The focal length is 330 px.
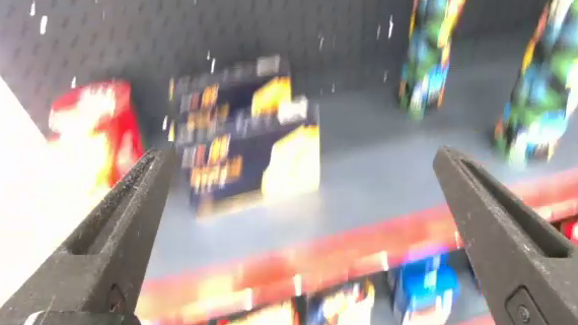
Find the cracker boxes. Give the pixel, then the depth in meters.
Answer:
(243,148), 0.344 meters

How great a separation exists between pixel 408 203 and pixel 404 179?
0.121 ft

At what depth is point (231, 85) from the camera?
1.482 feet

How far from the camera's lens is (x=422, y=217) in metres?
0.369

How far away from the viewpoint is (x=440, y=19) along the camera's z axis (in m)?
0.433

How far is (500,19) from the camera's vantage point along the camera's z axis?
563 millimetres

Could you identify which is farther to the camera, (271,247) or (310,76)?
(310,76)

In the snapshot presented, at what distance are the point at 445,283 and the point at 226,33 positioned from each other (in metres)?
0.578

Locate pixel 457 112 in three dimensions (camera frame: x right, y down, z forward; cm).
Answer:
(25.2, -7.5, 50.5)

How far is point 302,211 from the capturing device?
1.237ft

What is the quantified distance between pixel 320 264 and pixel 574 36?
33.0 centimetres

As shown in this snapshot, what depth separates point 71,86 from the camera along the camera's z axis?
1.523 ft

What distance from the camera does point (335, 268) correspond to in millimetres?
334

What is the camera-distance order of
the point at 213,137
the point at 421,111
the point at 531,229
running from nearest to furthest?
the point at 531,229 < the point at 213,137 < the point at 421,111

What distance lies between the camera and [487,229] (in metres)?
0.096

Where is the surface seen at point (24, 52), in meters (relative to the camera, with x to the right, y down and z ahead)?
(-0.352, -0.147, 0.426)

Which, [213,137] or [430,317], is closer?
[213,137]

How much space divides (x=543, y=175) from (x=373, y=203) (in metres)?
0.203
